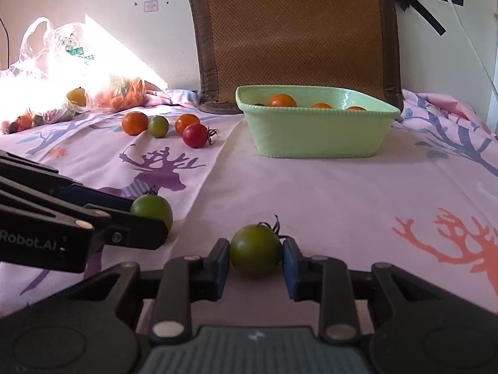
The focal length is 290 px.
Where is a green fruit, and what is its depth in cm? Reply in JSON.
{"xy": [148, 205], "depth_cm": 16.2}
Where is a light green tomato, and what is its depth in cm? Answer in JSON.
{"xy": [255, 246], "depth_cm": 13.3}
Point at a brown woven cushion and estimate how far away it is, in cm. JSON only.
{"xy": [301, 13], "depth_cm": 46.3}
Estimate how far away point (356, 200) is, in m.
0.21
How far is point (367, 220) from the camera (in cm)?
19.3
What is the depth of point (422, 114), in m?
0.44
